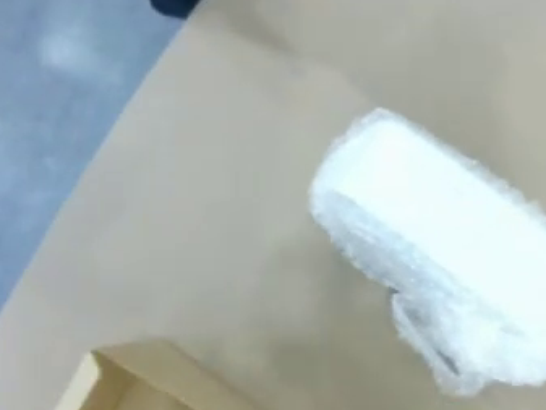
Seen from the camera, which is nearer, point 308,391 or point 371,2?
point 308,391

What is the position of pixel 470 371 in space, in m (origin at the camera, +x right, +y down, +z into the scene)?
(0.096, 0.077, 0.264)

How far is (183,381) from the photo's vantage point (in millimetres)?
313

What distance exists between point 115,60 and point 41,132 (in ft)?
0.92

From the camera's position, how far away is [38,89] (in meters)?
1.53

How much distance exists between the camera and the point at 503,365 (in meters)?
0.25

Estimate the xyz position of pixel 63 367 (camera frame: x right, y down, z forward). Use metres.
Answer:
(-0.147, 0.112, 0.385)

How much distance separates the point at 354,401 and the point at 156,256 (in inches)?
6.21

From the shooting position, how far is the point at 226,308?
36.6 cm

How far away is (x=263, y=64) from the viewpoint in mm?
389

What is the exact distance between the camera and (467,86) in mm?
357

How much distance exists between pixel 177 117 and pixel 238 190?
69 mm

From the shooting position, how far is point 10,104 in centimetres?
155.0

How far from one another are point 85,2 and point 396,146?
4.931 feet

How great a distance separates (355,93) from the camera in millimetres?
372

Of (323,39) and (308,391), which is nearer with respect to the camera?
(308,391)

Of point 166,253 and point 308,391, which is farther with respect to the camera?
point 166,253

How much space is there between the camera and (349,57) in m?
0.38

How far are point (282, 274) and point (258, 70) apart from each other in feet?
0.45

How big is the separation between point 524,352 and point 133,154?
27.8 centimetres

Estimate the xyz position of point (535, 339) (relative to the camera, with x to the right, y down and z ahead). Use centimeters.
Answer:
(12.0, 5.8, 24.5)
